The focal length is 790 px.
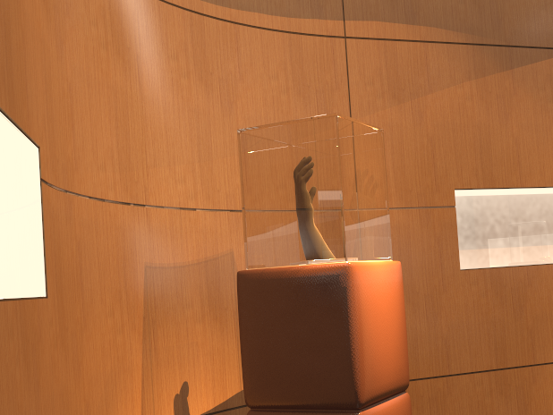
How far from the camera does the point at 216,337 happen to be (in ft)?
10.7

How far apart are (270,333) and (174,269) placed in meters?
0.60

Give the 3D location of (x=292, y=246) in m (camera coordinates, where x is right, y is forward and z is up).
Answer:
(0.05, 2.73, -0.13)

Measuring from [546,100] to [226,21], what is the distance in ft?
5.82

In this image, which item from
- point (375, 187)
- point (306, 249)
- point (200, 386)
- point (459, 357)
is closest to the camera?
point (306, 249)

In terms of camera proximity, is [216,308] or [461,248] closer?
[216,308]

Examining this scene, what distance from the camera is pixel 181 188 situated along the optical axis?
10.5ft

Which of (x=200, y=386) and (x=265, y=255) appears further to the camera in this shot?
(x=200, y=386)

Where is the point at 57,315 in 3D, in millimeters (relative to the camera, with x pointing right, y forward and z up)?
(-617, 2281, -306)

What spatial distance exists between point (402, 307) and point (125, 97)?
50.2 inches

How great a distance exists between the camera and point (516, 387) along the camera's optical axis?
12.9 ft

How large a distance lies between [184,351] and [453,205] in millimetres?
1584

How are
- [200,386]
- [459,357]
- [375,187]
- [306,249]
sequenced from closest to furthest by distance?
[306,249], [375,187], [200,386], [459,357]

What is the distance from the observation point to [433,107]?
3943 mm

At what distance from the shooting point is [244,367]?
276 cm

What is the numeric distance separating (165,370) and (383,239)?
961 mm

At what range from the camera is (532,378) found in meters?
3.95

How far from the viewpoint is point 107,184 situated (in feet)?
9.18

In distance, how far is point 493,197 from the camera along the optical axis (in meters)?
4.00

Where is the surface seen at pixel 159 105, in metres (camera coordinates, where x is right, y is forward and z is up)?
(-0.45, 3.16, 0.40)

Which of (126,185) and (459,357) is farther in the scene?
(459,357)

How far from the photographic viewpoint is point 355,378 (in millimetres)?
2544

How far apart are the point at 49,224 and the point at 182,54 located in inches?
49.8
